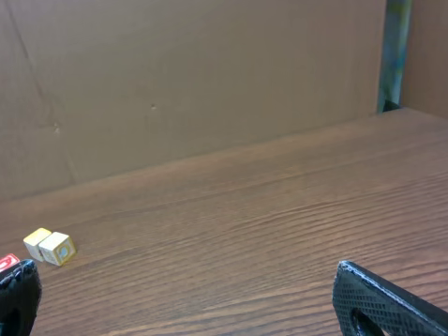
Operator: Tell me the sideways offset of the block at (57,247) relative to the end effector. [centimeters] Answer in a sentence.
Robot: Seen from the wrist camera, the block at (57,247) is offset from the fingertips by 16.8cm left.
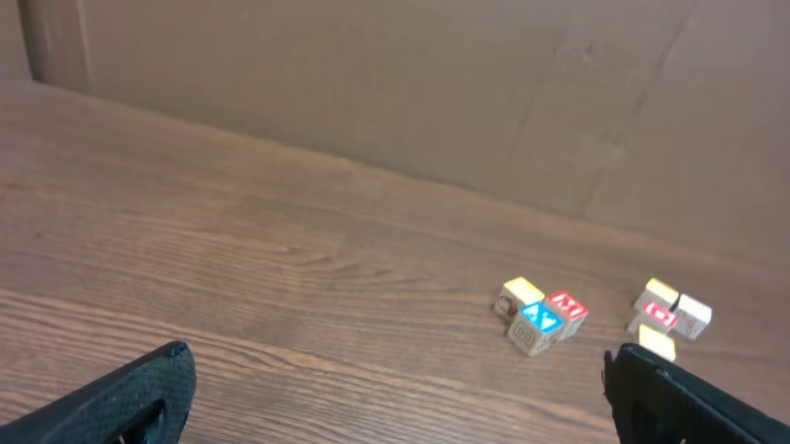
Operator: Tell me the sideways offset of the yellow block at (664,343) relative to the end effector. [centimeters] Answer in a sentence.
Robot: Seen from the wrist camera, the yellow block at (664,343) is offset from the fingertips by 24.0cm right.
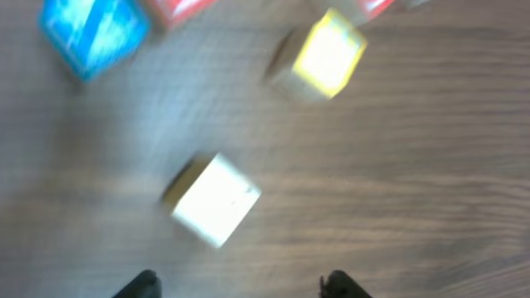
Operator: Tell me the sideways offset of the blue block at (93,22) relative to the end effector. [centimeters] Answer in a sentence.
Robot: Seen from the wrist camera, the blue block at (93,22) is offset from the fingertips by 5.7cm left.
